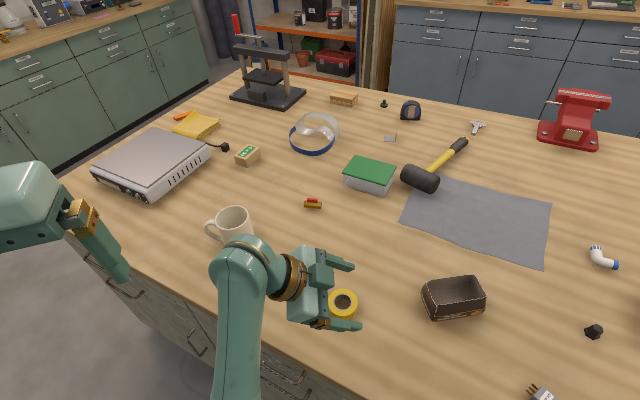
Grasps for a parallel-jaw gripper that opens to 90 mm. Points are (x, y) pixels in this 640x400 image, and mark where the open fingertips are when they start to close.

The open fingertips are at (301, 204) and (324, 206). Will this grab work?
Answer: Yes

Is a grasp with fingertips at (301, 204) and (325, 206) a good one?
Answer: Yes

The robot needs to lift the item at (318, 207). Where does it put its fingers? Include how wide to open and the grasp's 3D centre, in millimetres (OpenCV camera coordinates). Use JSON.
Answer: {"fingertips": [[298, 204], [327, 206]], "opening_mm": 83, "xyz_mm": [-19, 15, 907]}

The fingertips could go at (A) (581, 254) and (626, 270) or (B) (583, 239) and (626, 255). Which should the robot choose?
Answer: A

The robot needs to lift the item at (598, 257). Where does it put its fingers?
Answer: [[583, 255], [622, 266]]

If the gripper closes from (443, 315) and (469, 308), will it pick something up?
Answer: No

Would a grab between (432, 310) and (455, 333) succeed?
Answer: No

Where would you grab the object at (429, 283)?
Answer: [[447, 298], [478, 323]]

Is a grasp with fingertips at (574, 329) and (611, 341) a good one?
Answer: Yes

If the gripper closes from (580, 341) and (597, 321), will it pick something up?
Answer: Yes

